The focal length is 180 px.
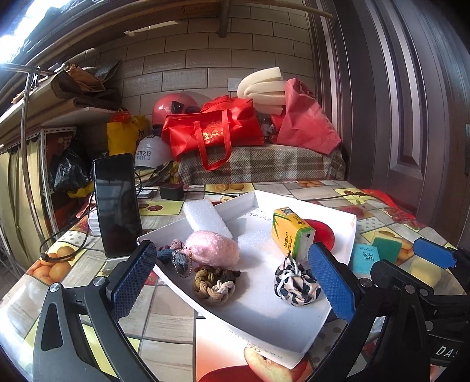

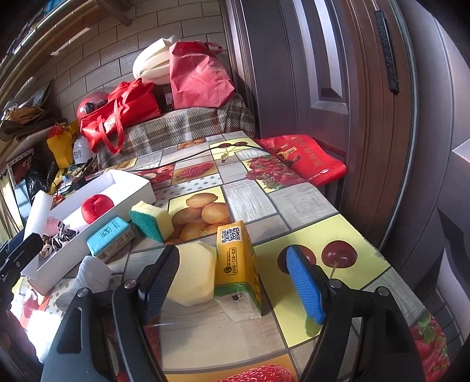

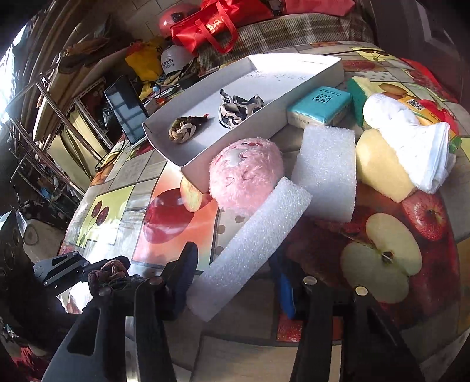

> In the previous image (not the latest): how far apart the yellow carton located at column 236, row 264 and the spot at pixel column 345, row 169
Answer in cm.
about 51.7 cm
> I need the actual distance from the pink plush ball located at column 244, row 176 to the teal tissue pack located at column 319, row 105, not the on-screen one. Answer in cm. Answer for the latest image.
about 12.3 cm
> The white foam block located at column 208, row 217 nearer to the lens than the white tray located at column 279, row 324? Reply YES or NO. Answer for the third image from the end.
NO
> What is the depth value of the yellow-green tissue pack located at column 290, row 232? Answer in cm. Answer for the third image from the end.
about 21.8 cm
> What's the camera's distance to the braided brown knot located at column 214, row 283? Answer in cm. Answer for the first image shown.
about 20.0 cm
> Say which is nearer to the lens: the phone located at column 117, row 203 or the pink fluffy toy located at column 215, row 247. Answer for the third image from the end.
the pink fluffy toy
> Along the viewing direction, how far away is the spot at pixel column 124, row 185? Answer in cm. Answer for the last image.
about 27.8 cm
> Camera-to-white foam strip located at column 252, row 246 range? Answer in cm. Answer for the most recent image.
about 8.6 cm
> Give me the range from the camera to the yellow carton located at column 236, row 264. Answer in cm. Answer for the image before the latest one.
about 11.8 cm
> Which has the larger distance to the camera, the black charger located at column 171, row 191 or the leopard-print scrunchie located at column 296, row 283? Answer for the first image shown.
the black charger
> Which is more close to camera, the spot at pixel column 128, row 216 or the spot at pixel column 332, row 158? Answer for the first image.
the spot at pixel column 128, row 216
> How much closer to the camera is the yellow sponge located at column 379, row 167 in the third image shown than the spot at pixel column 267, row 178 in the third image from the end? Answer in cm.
65.5 cm
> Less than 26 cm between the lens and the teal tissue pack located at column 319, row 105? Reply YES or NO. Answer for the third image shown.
YES
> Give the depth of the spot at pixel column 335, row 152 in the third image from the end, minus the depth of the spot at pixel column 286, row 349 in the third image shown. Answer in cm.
61.8 cm
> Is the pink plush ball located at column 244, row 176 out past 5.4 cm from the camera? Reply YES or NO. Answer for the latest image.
YES
